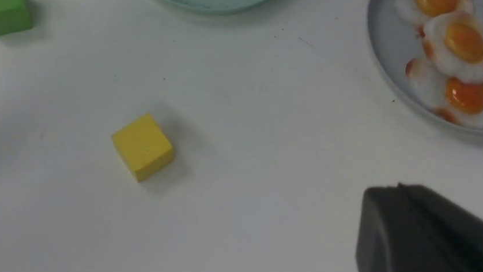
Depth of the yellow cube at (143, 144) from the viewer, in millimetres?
397 millimetres

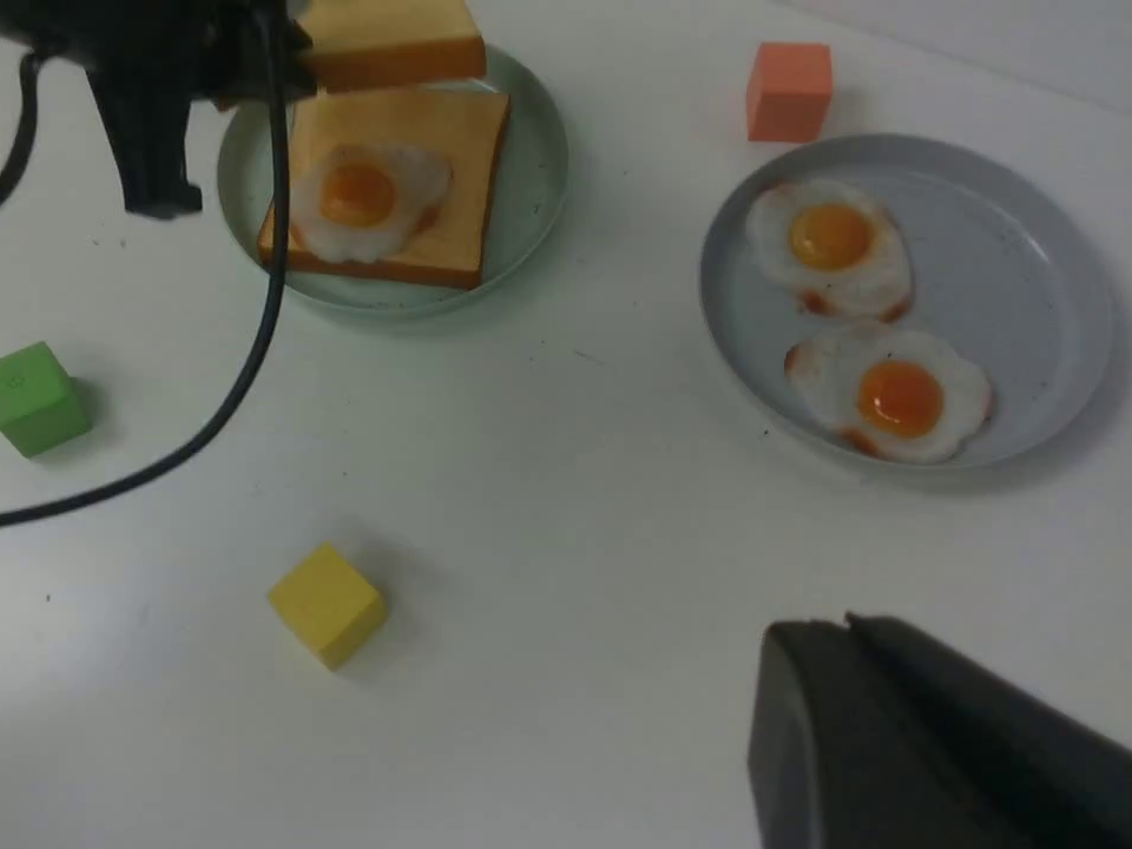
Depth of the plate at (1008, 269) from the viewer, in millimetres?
529 millimetres

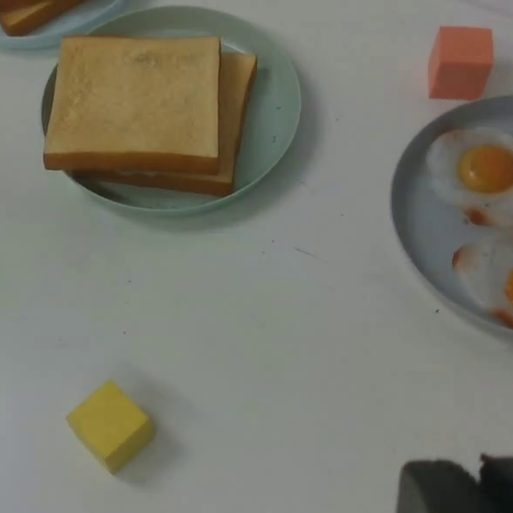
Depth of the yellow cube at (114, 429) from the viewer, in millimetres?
449 millimetres

